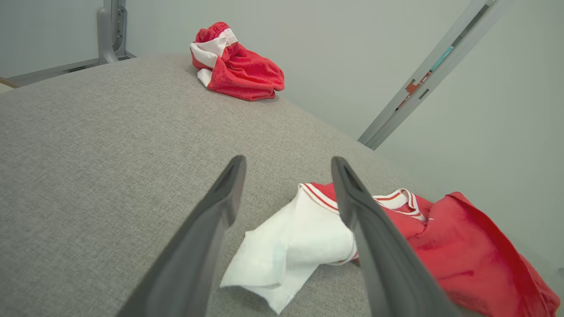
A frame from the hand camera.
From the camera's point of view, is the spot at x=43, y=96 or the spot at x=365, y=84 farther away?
The spot at x=365, y=84.

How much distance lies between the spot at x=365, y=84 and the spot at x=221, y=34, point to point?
19.5in.

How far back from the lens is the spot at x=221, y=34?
12.7in.

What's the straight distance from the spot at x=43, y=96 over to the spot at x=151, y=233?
7.8in.

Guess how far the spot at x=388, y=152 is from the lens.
29.9in.

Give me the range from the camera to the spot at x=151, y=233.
6.4in.

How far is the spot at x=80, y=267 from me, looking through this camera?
5.2in.

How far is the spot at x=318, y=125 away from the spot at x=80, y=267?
14.9in.

